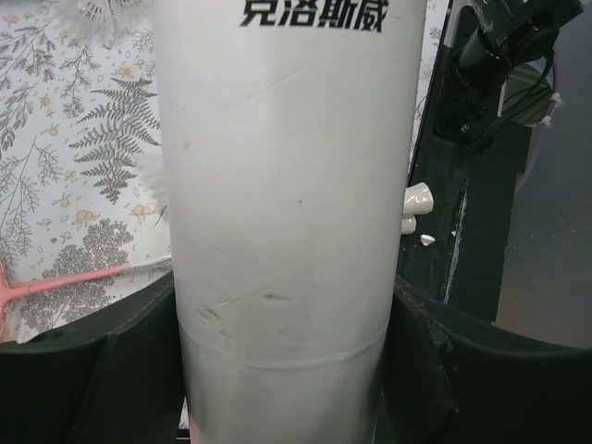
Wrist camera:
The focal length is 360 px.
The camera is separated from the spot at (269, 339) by 8.3cm.
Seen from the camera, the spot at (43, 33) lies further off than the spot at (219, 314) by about 35.4cm.
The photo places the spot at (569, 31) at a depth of 48.2cm.
